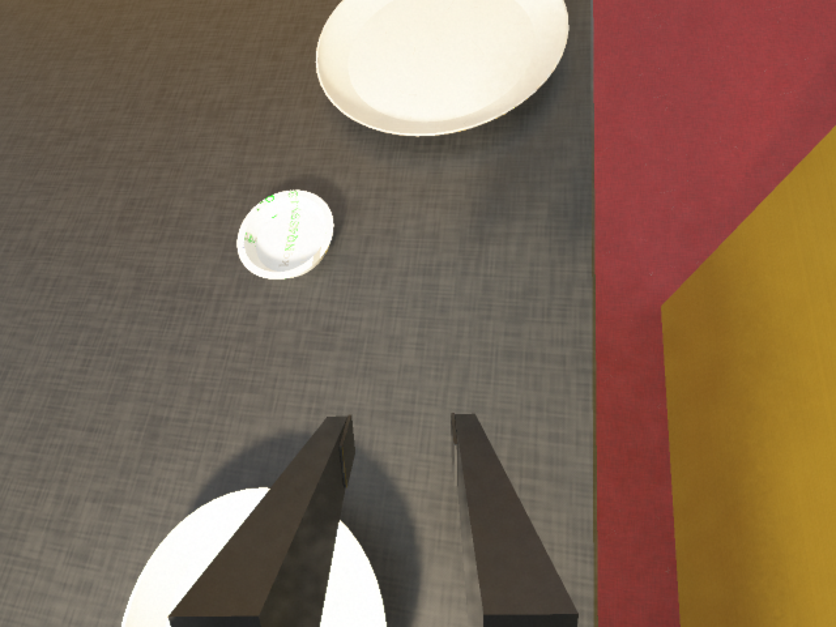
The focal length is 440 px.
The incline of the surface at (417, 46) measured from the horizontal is 0°.
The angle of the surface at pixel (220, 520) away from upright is 37°.
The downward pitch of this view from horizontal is 67°.
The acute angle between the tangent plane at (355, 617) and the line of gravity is 90°.
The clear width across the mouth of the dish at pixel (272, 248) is 5 centimetres.
